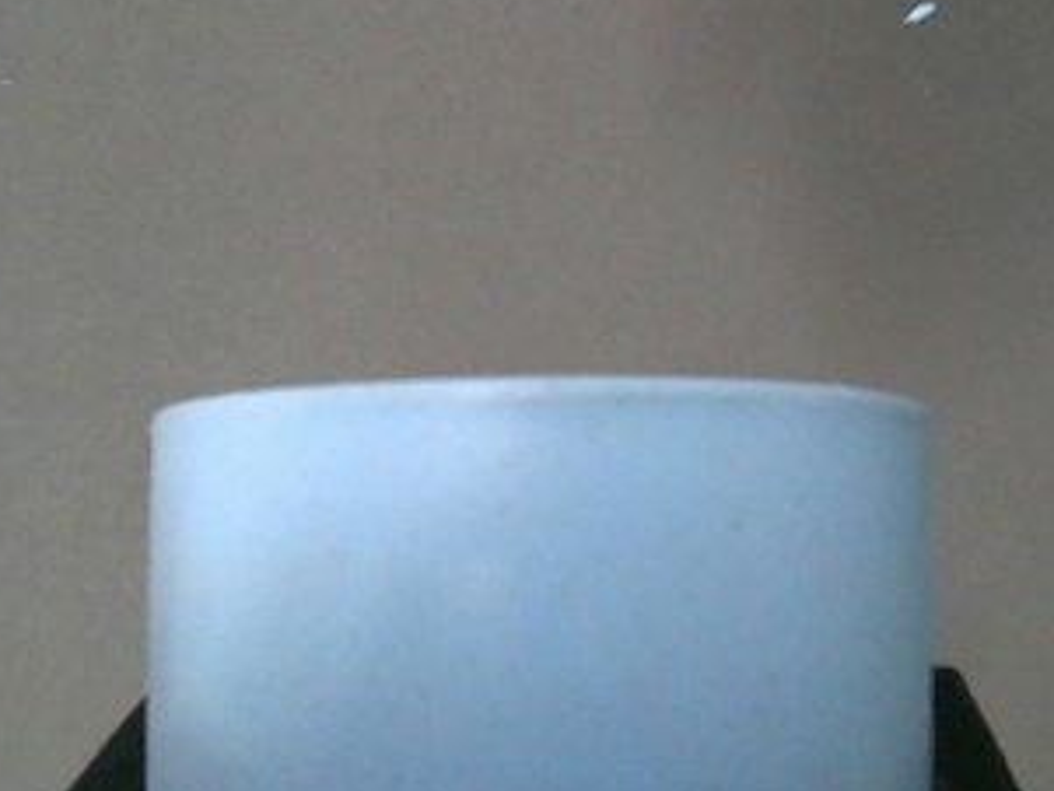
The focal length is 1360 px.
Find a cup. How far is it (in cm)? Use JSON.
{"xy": [541, 673], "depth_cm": 10.7}
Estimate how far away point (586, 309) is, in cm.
35.8
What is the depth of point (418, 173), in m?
0.352
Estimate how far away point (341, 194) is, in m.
0.352
